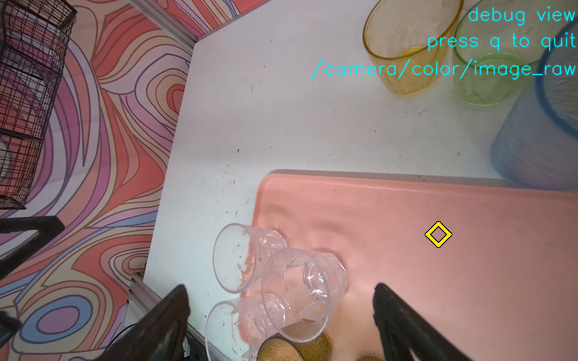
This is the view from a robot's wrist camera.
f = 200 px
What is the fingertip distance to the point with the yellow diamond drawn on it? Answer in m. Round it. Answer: Roughly 0.22 meters
